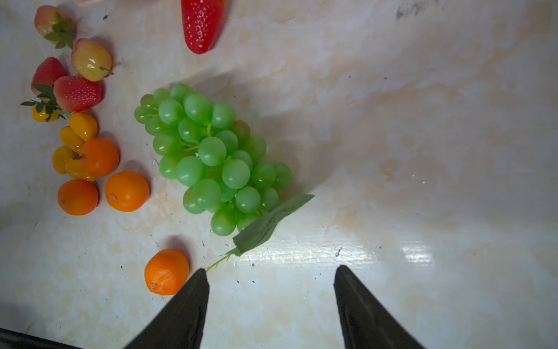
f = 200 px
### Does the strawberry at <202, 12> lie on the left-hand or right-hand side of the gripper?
left

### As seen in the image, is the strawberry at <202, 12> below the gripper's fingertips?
no

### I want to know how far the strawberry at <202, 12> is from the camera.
6.6 inches

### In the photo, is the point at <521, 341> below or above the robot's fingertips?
below

